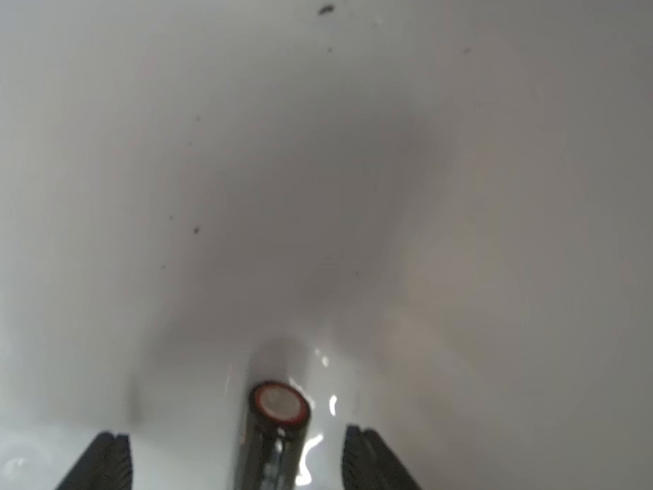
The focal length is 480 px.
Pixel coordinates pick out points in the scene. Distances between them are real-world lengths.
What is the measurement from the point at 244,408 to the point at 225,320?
0.074ft

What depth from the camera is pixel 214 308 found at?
0.10 m

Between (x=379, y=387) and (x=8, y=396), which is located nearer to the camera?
(x=8, y=396)

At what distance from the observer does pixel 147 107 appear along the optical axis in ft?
0.25

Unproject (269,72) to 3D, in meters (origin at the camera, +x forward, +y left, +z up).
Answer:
(0.080, 0.010, 0.028)

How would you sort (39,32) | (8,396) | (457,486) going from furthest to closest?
(457,486) > (8,396) > (39,32)

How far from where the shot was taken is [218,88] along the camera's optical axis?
0.08 meters

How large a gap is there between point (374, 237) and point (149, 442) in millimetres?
64

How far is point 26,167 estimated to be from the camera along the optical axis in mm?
71

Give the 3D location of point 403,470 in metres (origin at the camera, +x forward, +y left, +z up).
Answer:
(0.088, -0.012, -0.034)

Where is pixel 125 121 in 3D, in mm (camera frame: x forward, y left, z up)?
(75, 34, 19)

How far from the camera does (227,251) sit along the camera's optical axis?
9.4 centimetres

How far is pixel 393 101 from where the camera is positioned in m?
0.09

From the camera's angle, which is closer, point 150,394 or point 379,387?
point 150,394

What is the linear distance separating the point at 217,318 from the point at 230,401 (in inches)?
0.80

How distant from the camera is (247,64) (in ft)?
0.26

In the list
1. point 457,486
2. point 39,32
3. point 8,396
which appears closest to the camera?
point 39,32

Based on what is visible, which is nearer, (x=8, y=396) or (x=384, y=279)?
(x=8, y=396)

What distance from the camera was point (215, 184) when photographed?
0.09 metres

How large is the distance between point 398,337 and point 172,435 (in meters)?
0.06

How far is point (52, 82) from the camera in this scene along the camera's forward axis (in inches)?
2.64

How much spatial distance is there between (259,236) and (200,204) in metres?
0.01

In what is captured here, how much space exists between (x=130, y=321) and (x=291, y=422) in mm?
41
